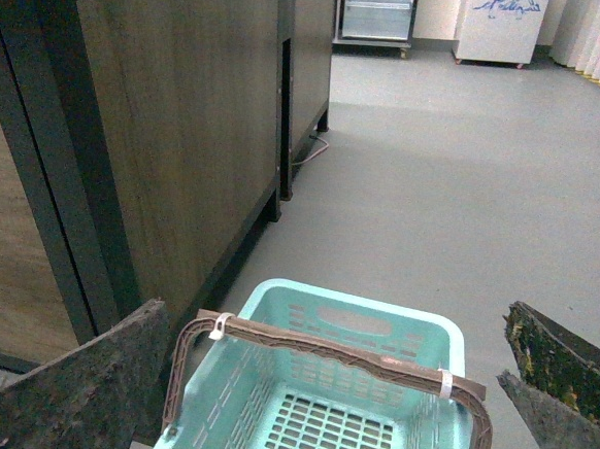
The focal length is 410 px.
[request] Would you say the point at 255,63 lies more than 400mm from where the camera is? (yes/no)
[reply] Yes.
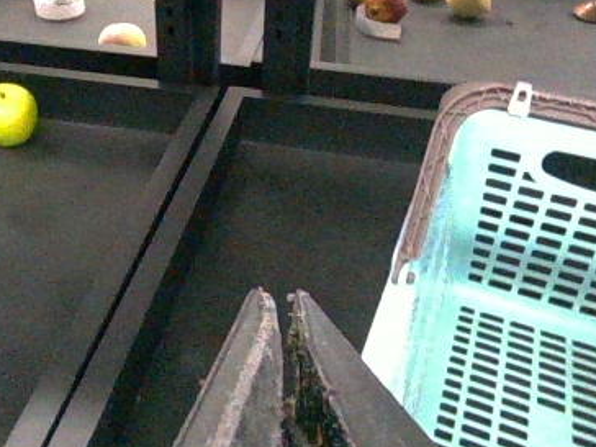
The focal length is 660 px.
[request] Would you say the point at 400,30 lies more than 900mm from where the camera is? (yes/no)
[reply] Yes.
